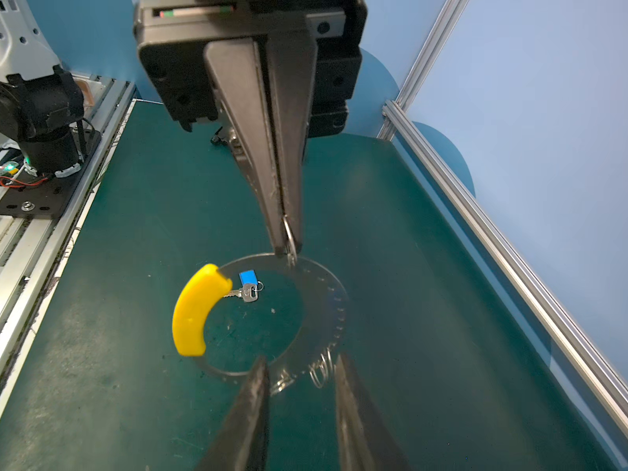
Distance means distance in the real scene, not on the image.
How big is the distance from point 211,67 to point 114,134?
0.531 metres

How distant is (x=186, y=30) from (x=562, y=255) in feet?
2.032

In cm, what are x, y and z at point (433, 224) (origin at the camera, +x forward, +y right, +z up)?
(62.6, 27.1, 2.7)

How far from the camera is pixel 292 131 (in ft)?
0.325

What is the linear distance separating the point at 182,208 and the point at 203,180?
0.257ft

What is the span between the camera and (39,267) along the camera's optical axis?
0.302 m

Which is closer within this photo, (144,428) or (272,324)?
(144,428)

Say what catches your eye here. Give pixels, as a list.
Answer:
- blue tag (249, 277)
- keyring (185, 314)

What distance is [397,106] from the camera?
30.42 inches

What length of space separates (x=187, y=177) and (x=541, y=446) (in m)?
0.645

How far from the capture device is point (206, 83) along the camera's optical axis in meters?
0.113

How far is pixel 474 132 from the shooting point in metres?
0.610

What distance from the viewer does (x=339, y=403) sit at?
0.258ft

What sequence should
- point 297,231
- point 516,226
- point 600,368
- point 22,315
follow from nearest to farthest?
point 297,231
point 22,315
point 600,368
point 516,226

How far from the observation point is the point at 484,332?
476 millimetres

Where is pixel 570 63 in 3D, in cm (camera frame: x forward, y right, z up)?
(45.3, 43.2, 27.3)

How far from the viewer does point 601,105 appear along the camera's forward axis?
0.425 m

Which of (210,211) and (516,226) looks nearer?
(210,211)
